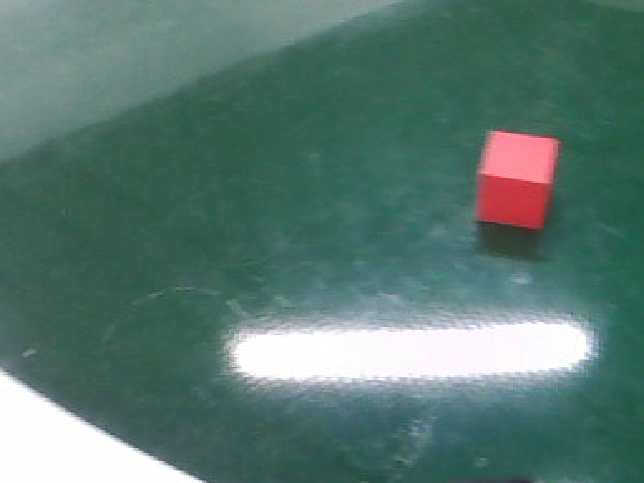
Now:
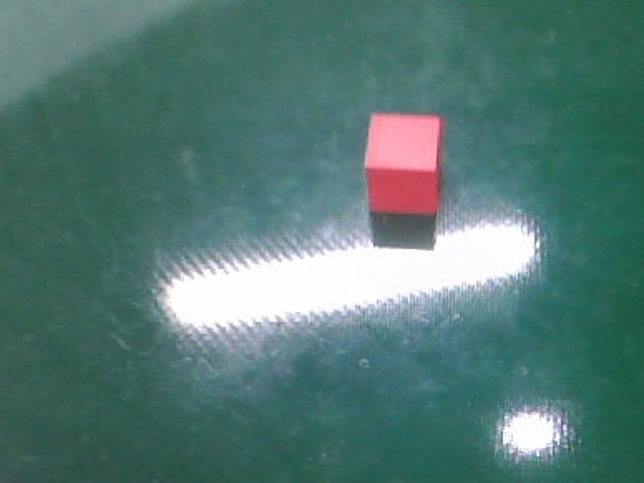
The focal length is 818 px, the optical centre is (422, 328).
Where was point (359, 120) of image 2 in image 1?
[475, 141]
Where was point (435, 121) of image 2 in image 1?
[552, 142]
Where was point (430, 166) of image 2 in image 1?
[543, 180]
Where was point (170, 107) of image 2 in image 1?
[302, 114]
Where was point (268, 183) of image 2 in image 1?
[385, 187]
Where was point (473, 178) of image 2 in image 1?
[578, 203]
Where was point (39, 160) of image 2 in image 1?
[181, 146]
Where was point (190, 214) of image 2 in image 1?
[311, 206]
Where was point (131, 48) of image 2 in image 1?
[273, 63]
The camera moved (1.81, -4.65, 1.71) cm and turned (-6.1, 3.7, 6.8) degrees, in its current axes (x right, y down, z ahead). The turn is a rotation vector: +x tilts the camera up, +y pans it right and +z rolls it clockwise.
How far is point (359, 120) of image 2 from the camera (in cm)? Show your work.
Match in image 1: (475, 141)
Lens distortion: small
Corrected for the turn = (475, 141) rotated by (6.1, -3.7, -6.8) degrees = (395, 45)
Disparity in y = 45 - 120 = -75 px
Pixels from centre = 45 - 328 = -283 px
Depth = (focal length * move down - pixels from centre * move ahead) / disparity = (818 * (-4.65) - (-283) * 1.71) / (-75) = (-3803.7 - (-483.93)) / (-75) = -3319.77 / (-75) = 44.3 cm
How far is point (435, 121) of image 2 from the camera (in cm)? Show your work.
Match in image 1: (552, 142)
Lens distortion: small
Corrected for the turn = (552, 142) rotated by (6.1, -3.7, -6.8) degrees = (473, 38)
Disparity in y = 38 - 121 = -83 px
Pixels from centre = 38 - 328 = -290 px
Depth = (focal length * move down - pixels from centre * move ahead) / disparity = (818 * (-4.65) - (-290) * 1.71) / (-83) = (-3803.7 - (-495.9)) / (-83) = -3307.8 / (-83) = 39.9 cm
